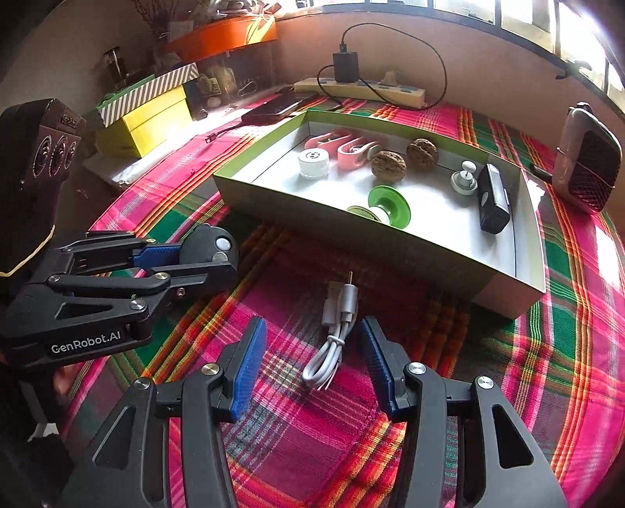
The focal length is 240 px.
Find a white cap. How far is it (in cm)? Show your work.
Pixel: (313, 159)
Endpoints: (299, 163), (329, 163)
Apparent size = 329 − 299 = 30 px
Actual size ≈ 2.6 cm
Depth = focal length × actual size ÷ apparent size = 240 × 2.6 ÷ 30 = 20.8 cm
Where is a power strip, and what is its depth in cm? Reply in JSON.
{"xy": [402, 94], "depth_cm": 31.4}
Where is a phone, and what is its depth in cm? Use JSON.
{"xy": [278, 108], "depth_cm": 31.8}
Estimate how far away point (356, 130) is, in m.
0.225
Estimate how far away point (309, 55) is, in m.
0.428
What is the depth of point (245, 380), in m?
0.079
